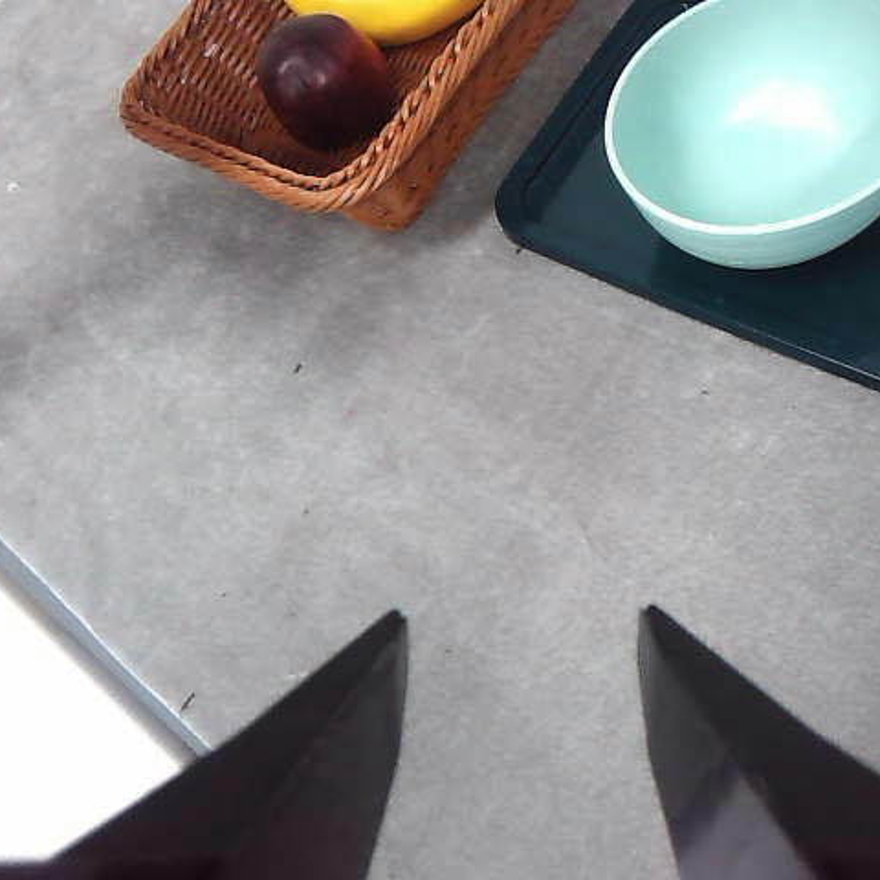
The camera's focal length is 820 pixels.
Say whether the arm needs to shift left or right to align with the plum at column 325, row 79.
left
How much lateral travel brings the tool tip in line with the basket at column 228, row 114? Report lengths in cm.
16.3 to the left
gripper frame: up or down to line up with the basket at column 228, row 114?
up
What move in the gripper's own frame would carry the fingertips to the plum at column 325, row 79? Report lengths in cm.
9.5 to the left, 8.8 up, 33.7 forward
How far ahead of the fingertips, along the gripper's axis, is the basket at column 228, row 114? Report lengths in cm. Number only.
39.8
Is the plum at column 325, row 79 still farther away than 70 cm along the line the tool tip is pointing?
Nope
